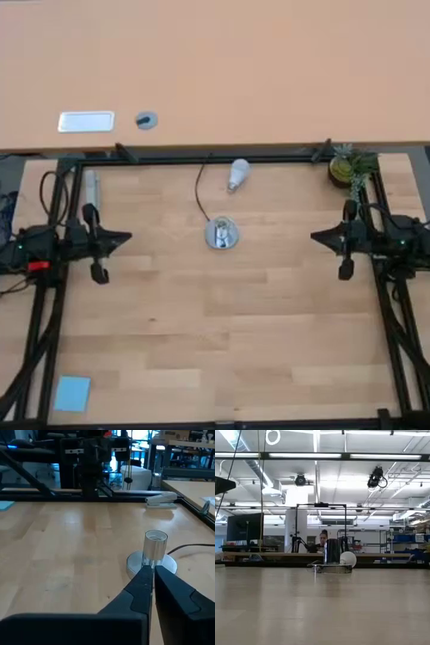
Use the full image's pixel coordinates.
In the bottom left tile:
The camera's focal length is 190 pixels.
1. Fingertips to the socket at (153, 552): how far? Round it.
Something like 9 in.
